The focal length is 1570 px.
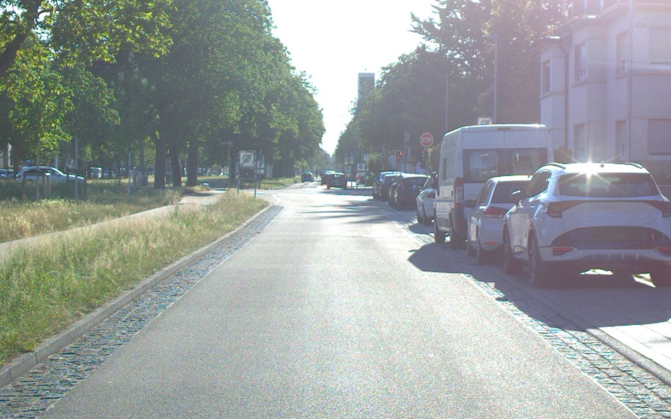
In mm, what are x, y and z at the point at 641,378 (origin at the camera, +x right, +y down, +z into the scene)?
(2342, 1290, 11982)

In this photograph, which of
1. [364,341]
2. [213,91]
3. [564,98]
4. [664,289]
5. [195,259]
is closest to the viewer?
[364,341]

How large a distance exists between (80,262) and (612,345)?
26.1ft

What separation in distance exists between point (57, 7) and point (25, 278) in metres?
20.2

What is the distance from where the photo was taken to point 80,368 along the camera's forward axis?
12.4 meters

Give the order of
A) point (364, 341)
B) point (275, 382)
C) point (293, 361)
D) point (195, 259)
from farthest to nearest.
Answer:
1. point (195, 259)
2. point (364, 341)
3. point (293, 361)
4. point (275, 382)

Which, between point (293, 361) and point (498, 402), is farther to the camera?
point (293, 361)

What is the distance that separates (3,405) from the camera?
1053 centimetres

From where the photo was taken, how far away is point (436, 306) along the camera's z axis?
17641mm

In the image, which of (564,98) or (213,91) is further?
(213,91)

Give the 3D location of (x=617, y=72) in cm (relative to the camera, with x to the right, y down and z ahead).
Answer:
(1025, -495, 5676)

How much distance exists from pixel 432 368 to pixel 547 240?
8216mm

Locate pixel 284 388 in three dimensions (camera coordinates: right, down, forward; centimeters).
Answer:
(-36, 125, 1103)

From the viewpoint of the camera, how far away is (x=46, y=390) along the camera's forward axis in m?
11.1

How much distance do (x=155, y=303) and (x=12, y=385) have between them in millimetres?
7100

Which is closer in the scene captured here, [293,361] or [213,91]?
[293,361]

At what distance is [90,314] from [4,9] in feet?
64.2

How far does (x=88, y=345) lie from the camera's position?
14200 mm

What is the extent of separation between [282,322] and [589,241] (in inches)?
229

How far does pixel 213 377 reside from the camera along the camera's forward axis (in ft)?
37.9

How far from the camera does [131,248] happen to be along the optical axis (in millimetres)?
23176

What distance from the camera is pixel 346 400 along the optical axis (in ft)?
33.9

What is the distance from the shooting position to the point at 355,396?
10.7 metres
